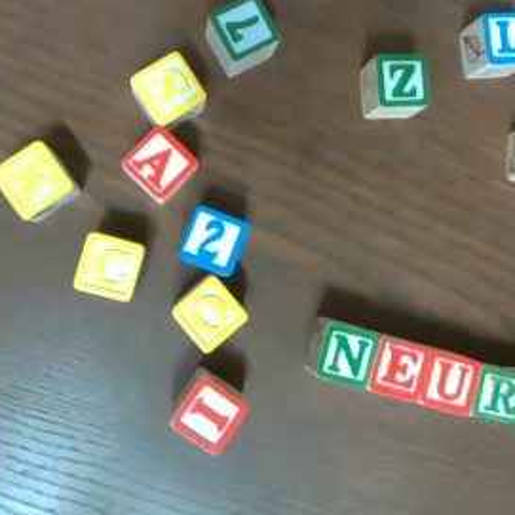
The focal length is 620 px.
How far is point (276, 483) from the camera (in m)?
0.350
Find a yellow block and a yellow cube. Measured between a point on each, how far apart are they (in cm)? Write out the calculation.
Yellow block: at (111, 259), depth ~ 31.4 cm
Yellow cube: at (208, 312), depth ~ 32.0 cm
Offset in the image plane ~ 5.6 cm
Depth offset = 32.0 - 31.4 = 0.6 cm
Total distance = sqrt(offset in the image plane**2 + depth offset**2) = sqrt(5.6**2 + 0.6**2) = 5.6 cm
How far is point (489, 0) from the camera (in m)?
0.385
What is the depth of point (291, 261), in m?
0.358
